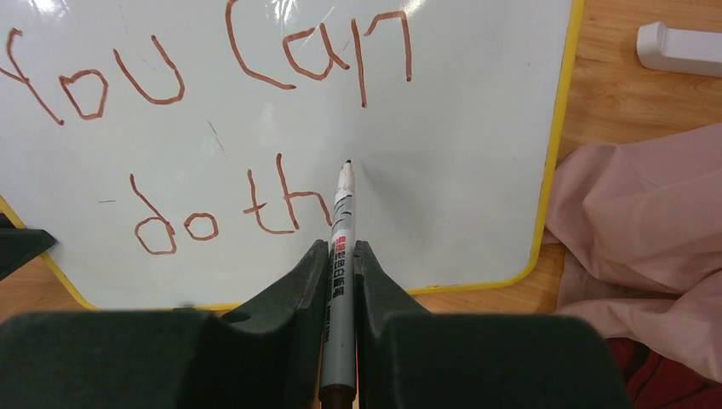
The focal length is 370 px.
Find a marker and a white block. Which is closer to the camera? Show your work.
Marker: at (337, 394), depth ~ 8.3 cm
White block: at (673, 50), depth ~ 30.8 cm
Compare the depths: 8.3 < 30.8
Closer to the camera: marker
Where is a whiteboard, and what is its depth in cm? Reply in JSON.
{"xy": [209, 98], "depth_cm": 19.5}
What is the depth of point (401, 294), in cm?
9.1
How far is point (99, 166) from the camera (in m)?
0.22
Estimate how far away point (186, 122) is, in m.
0.20
